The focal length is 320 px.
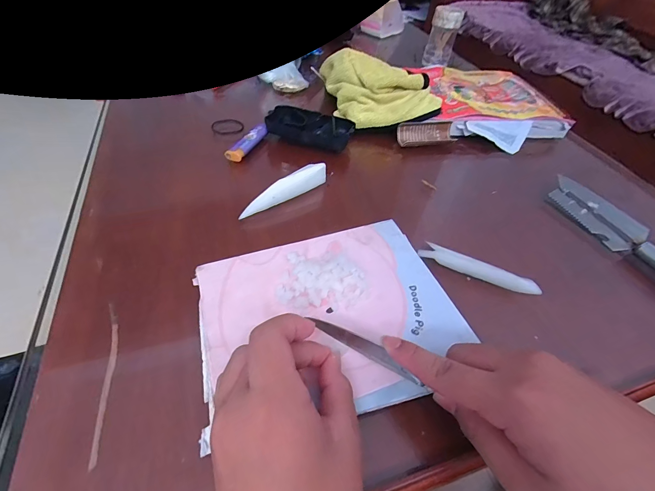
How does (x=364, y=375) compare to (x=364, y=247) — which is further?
(x=364, y=247)

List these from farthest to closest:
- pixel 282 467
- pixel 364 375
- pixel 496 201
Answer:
pixel 496 201
pixel 364 375
pixel 282 467

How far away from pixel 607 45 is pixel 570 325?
134.6 centimetres

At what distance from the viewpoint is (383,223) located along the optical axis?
31.9cm

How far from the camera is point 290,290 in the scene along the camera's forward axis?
258 millimetres

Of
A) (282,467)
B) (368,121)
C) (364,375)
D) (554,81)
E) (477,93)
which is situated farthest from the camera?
(554,81)

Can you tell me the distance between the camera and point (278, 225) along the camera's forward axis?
1.099ft

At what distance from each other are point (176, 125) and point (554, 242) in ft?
1.680

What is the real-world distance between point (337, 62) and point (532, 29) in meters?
1.180

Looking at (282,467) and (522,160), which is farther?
(522,160)

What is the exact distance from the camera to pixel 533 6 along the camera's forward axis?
4.334 ft

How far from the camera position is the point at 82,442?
0.199 meters

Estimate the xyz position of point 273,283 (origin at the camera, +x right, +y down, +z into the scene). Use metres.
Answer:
(-0.044, 0.031, 0.264)

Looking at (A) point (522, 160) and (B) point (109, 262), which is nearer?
(B) point (109, 262)

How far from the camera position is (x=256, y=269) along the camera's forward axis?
0.272 metres

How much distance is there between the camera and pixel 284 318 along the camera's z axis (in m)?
0.184

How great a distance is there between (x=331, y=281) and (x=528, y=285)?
17.8cm

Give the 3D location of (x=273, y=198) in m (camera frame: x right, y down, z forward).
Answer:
(-0.056, -0.049, 0.334)

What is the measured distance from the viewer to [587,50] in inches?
41.03

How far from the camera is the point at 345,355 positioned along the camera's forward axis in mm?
227

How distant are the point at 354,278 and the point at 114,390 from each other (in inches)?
7.51

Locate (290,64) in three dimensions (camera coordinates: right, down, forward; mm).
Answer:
(-59, -290, 513)

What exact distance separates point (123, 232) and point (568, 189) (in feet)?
1.598
